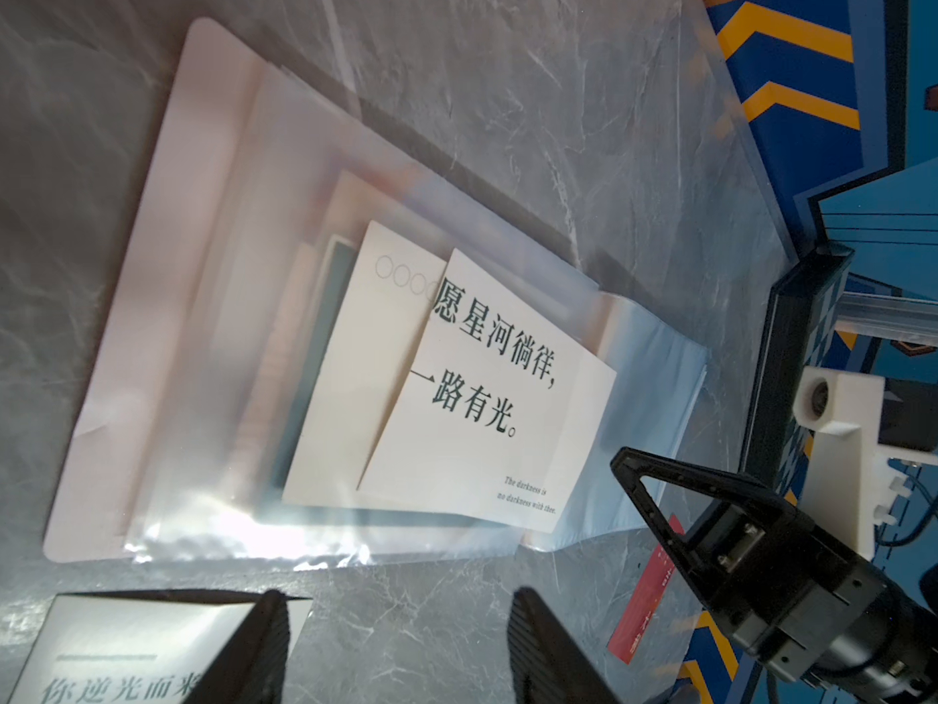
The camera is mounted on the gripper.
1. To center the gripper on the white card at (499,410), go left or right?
Right.
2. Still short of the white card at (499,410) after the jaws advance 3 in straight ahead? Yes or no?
Yes.
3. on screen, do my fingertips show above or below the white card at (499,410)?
Below.
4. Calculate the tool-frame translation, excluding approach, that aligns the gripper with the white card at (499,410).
1.7 in to the right and 1.0 in down.
